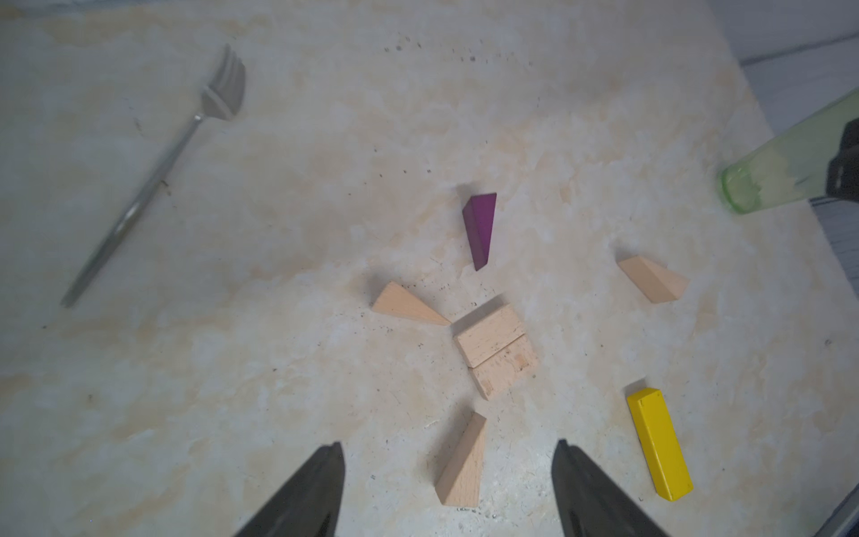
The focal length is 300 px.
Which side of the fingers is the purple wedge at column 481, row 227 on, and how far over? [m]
0.039 metres to the right
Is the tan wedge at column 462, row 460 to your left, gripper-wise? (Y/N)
N
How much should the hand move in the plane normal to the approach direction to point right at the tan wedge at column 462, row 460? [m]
0.019 metres to the right / 0.128 metres down
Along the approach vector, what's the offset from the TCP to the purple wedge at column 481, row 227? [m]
Around 0.186 metres
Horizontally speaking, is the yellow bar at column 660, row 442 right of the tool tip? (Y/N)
Y
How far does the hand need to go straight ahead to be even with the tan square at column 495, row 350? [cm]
Around 14.1 centimetres
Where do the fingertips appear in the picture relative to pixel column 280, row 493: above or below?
Above
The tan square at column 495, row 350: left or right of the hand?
Right
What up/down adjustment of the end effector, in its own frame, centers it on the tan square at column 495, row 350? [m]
0.077 metres down
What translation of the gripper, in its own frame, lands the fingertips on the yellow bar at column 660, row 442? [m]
0.207 metres to the right / 0.162 metres down / 0.122 metres forward
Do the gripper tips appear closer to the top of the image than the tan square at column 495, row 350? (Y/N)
N
